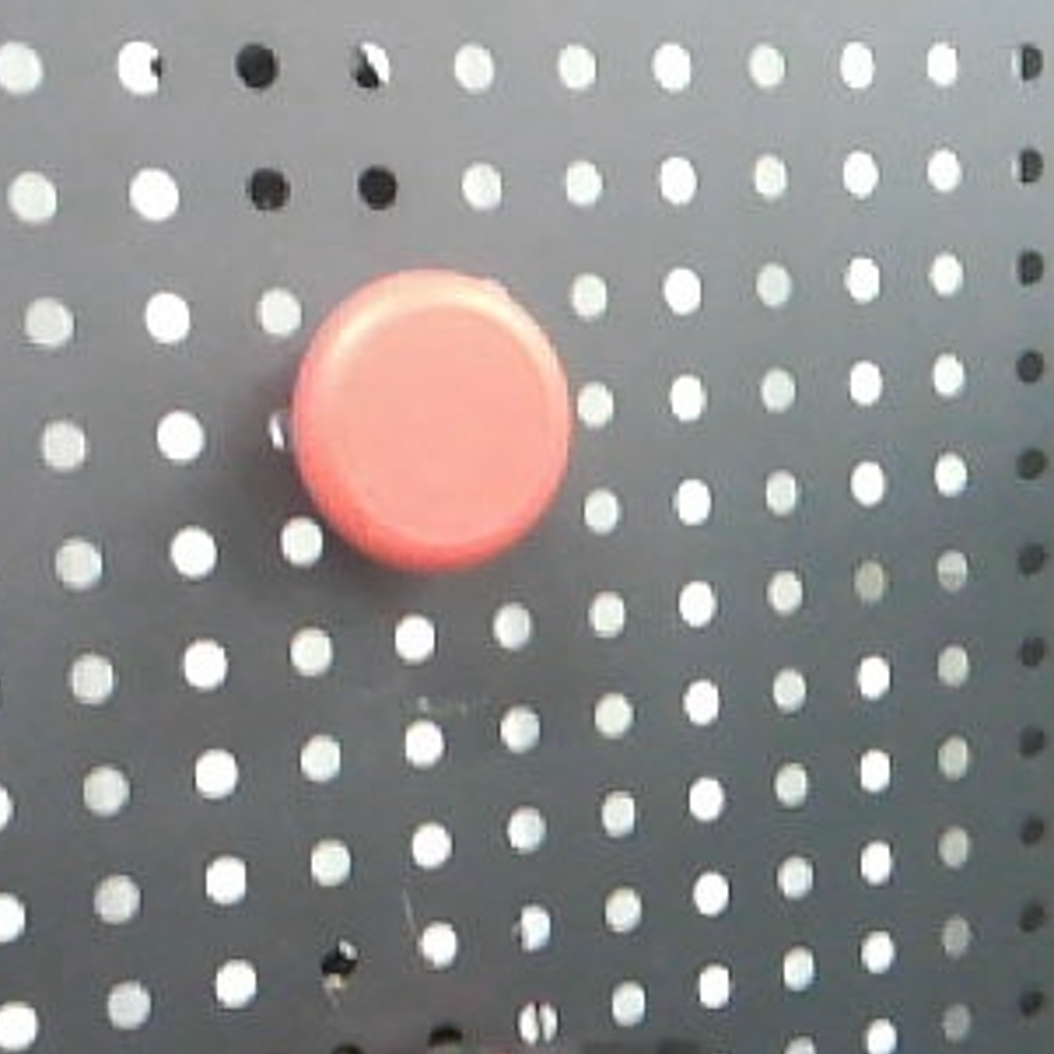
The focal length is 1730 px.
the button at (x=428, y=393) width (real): 1.5in
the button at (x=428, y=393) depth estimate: 9.1in
